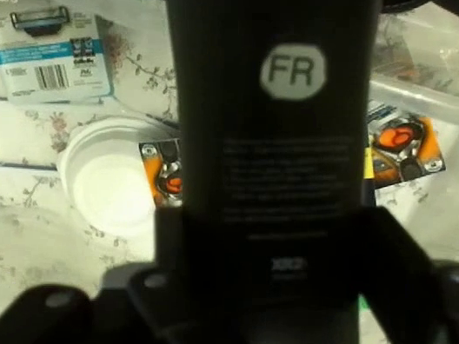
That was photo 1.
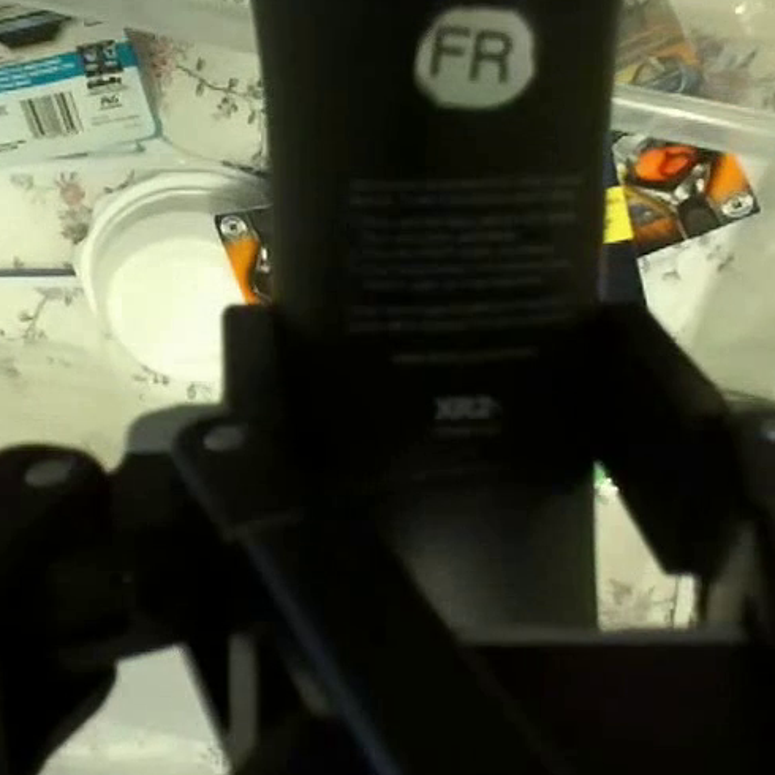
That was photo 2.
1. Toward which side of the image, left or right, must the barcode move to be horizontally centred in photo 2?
Right
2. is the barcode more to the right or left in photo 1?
Left
